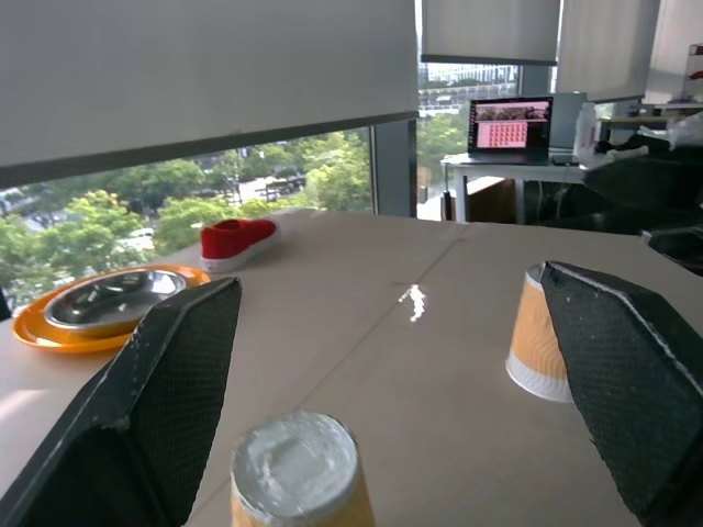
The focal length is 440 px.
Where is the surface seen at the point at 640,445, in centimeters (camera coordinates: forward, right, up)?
(6.8, 4.5, -2.9)

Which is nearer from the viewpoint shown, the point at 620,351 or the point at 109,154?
the point at 620,351

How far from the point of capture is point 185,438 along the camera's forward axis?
7.0 cm

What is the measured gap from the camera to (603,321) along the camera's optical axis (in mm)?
78

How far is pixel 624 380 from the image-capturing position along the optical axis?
72 millimetres

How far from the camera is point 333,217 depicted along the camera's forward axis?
0.819 metres

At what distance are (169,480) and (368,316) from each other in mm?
400

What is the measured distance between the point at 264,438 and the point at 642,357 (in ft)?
0.531

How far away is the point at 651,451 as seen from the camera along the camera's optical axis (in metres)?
0.065

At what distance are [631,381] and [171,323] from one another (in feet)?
0.248

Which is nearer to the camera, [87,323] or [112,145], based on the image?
[87,323]

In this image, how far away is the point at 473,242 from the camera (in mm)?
672

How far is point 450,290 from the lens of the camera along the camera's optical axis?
51.5cm

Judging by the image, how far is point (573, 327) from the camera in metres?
0.089

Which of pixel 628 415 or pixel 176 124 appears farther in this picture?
pixel 176 124

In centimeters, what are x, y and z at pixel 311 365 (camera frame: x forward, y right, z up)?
(38.5, -3.7, -8.9)
